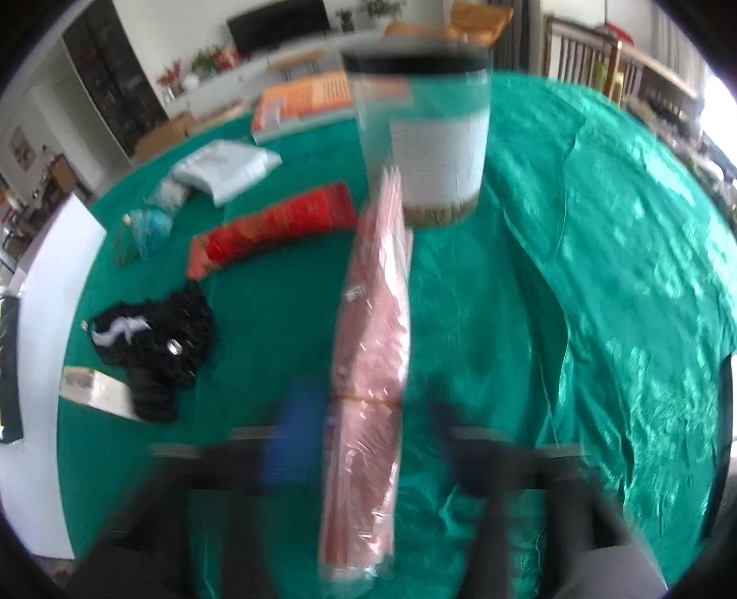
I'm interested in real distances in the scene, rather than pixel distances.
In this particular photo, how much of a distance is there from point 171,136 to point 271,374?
2.97 metres

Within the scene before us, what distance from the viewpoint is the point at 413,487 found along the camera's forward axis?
11.0cm

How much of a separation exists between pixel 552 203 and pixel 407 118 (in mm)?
144

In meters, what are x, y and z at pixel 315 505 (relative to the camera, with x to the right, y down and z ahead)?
(-0.024, 0.098, 0.112)

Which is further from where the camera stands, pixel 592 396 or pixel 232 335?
pixel 232 335

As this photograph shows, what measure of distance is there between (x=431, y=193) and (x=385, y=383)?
0.339 ft

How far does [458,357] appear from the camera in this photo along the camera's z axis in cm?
13.7

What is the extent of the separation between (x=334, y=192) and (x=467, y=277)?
105mm

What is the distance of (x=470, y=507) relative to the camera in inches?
3.93

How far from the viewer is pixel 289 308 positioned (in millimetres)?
169

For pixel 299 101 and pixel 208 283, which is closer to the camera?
pixel 208 283

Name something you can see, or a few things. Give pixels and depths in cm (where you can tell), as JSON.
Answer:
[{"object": "jar", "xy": [433, 138], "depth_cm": 11.4}, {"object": "long pink packet", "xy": [373, 323], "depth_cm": 9.7}, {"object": "red packet", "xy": [277, 226], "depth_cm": 17.5}, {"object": "small carton", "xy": [92, 387]}, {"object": "blue tassel", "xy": [148, 231], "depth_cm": 20.8}]

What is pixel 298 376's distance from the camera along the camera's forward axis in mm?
147

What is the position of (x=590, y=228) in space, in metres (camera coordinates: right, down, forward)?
(0.171, -0.058, 0.159)

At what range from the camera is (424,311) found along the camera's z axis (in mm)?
153

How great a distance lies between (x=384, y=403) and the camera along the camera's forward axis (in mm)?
94

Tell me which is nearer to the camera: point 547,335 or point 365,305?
point 365,305

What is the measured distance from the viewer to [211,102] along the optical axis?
1.91 m
